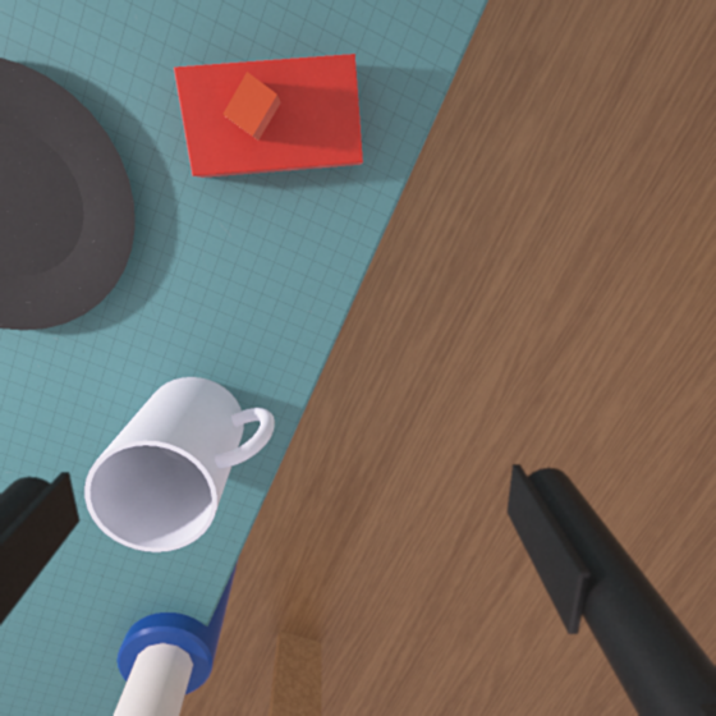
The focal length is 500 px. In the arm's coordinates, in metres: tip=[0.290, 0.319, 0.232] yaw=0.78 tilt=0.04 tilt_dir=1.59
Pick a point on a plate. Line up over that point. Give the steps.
Plate: at (56, 205)
Where the gripper would land: (316, 278)
Gap right in the picture ≈ -0.188 m
Gap up in the picture ≈ 0.055 m
Picture right, in the arm's axes = (cos(yaw), sin(yaw)) = (cos(0.78), sin(0.78)) = (0.711, 0.703)
Picture up, in the arm's axes = (-sin(yaw), cos(yaw)) = (-0.703, 0.711)
Move = gap right × picture right + gap up × picture up = -0.188 × (0.711, 0.703) + 0.055 × (-0.703, 0.711) = (-0.172, -0.093) m
Goal = tip + move = (0.290, 0.319) + (-0.172, -0.093) = (0.118, 0.226) m
Distance to move = √((-0.172)² + (-0.093)²) = 0.196 m
Lined up to begin with (within 0.02 m)? 0.196 ≥ 0.02, so no
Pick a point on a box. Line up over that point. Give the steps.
Box: at (293, 129)
Where the gripper would land: (316, 278)
Gap right in the picture ≈ -0.013 m
Gap up in the picture ≈ 0.105 m
Picture right, in the arm's axes = (cos(yaw), sin(yaw)) = (cos(0.78), sin(0.78)) = (0.711, 0.703)
Picture up, in the arm's axes = (-sin(yaw), cos(yaw)) = (-0.703, 0.711)
Move = gap right × picture right + gap up × picture up = -0.013 × (0.711, 0.703) + 0.105 × (-0.703, 0.711) = (-0.083, 0.066) m
Goal = tip + move = (0.290, 0.319) + (-0.083, 0.066) = (0.207, 0.385) m
Distance to move = √((-0.083)² + 0.066²) = 0.106 m
Lined up to begin with (within 0.02 m)? 0.106 ≥ 0.02, so no
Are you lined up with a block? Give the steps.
Block: at (252, 106)
Where the gripper would land: (316, 278)
Gap right in the picture ≈ -0.036 m
Gap up in the picture ≈ 0.113 m
Picture right, in the arm's axes = (cos(yaw), sin(yaw)) = (cos(0.78), sin(0.78)) = (0.711, 0.703)
Picture up, in the arm's axes = (-sin(yaw), cos(yaw)) = (-0.703, 0.711)
Move = gap right × picture right + gap up × picture up = -0.036 × (0.711, 0.703) + 0.113 × (-0.703, 0.711) = (-0.105, 0.055) m
Goal = tip + move = (0.290, 0.319) + (-0.105, 0.055) = (0.185, 0.374) m
Distance to move = √((-0.105)² + 0.055²) = 0.119 m
Lined up (within 0.02 m)? 0.119 ≥ 0.02, so no
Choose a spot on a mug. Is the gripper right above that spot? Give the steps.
Mug: at (163, 480)
Where the gripper would land: (316, 278)
Gap right in the picture ≈ -0.125 m
Gap up in the picture ≈ -0.155 m
Picture right, in the arm's axes = (cos(yaw), sin(yaw)) = (cos(0.78), sin(0.78)) = (0.711, 0.703)
Picture up, in the arm's axes = (-sin(yaw), cos(yaw)) = (-0.703, 0.711)
Move = gap right × picture right + gap up × picture up = -0.125 × (0.711, 0.703) + (-0.155) × (-0.703, 0.711) = (0.020, -0.198) m
Goal = tip + move = (0.290, 0.319) + (0.020, -0.198) = (0.310, 0.121) m
Distance to move = √(0.020² + (-0.198)²) = 0.199 m
Lined up (within 0.02 m)? 0.199 ≥ 0.02, so no
